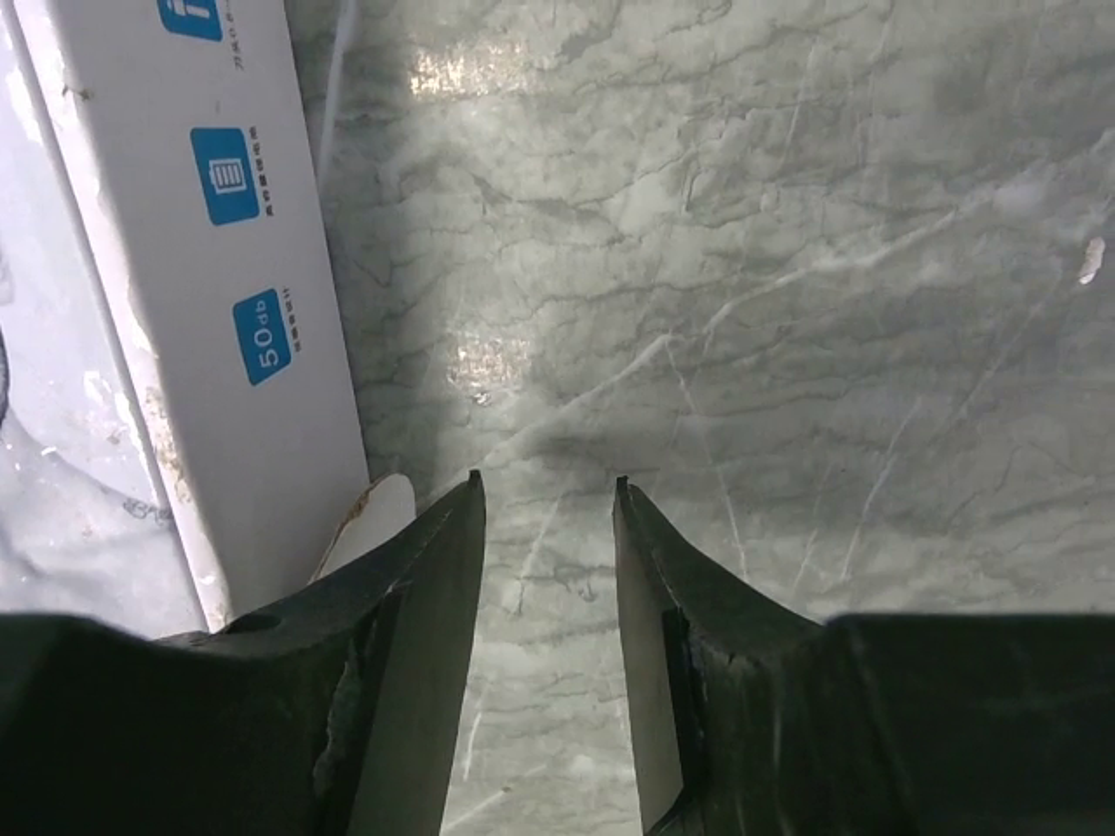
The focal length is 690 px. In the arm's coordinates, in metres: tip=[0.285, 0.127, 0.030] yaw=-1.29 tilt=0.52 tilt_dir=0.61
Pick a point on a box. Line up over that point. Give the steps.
Box: at (161, 114)
Going straight down, the gripper lands at: (564, 460)
Offset right in the image ≈ -0.053 m
Offset up in the image ≈ 0.078 m
Image right, in the arm's axes = (cos(yaw), sin(yaw)) = (cos(-1.29), sin(-1.29)) = (0.277, -0.961)
Image up, in the arm's axes = (-sin(yaw), cos(yaw)) = (0.961, 0.277)
Move = offset right · image right + offset up · image up = -0.053 · (0.277, -0.961) + 0.078 · (0.961, 0.277) = (0.060, 0.073) m
Target = tip + move = (0.285, 0.127) + (0.060, 0.073) = (0.345, 0.200) m
Length of the move = √(0.060² + 0.073²) = 0.094 m
Lined up before moving (within 0.02 m)? 0.094 ≥ 0.02, so no
